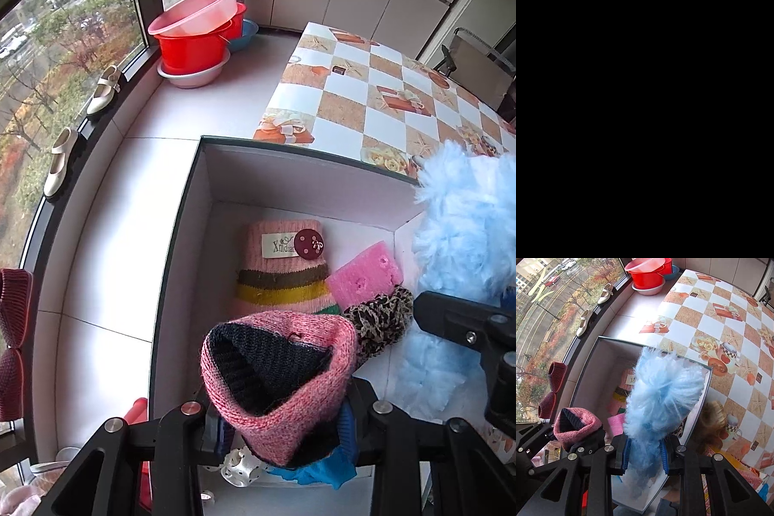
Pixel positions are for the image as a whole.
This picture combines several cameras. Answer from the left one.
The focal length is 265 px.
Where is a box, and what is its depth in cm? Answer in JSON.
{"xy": [190, 222], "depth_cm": 17.5}
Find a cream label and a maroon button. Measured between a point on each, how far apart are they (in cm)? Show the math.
Cream label: pixel (279, 246), depth ≈ 23.1 cm
Maroon button: pixel (310, 243), depth ≈ 23.2 cm
Offset across the image ≈ 2.8 cm
Depth offset = 23.2 − 23.1 = 0.1 cm
Total distance = √(offset across the image² + depth offset²) = √(2.8² + 0.1²) = 2.8 cm
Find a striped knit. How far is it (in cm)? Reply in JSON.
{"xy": [281, 274], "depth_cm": 23.4}
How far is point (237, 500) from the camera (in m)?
0.17
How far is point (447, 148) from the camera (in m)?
0.09
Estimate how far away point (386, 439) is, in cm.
6.4
